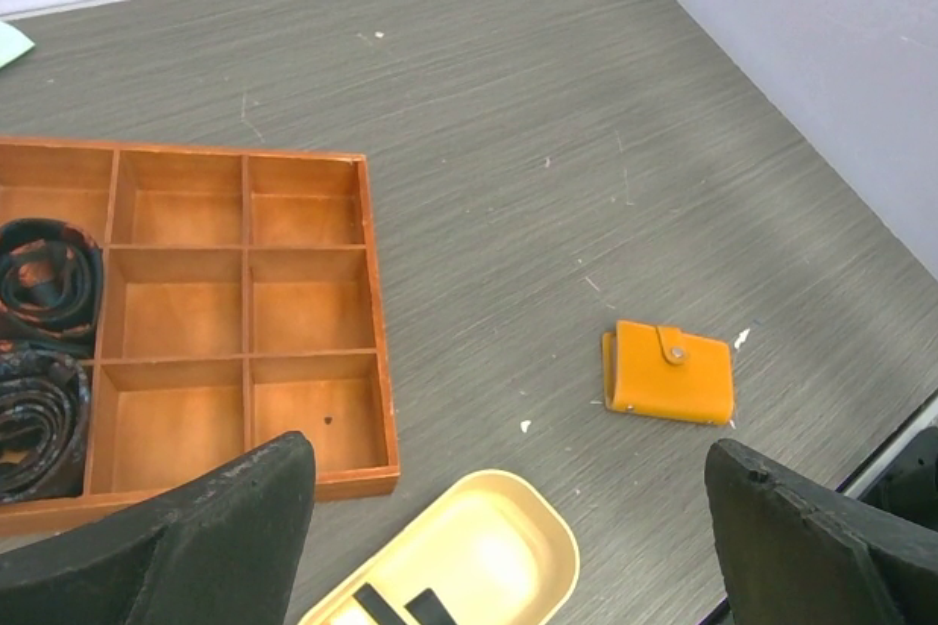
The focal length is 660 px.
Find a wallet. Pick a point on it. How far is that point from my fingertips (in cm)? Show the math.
Where the fingertips would meet: pixel (507, 447), depth ~ 14.9 cm
Wallet: pixel (668, 367), depth ~ 54.0 cm
Forward = object depth - fingertip depth = 54.0 - 14.9 = 39.1 cm
Right of the fingertips ~ 12.6 cm
Down from the fingertips ~ -1.8 cm
Distance = sqrt(forward**2 + right**2 + down**2) = sqrt(39.1**2 + 12.6**2 + (-1.8)**2) = 41.1 cm
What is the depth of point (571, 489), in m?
0.493
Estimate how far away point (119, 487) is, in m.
0.403
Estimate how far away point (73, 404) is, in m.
0.371
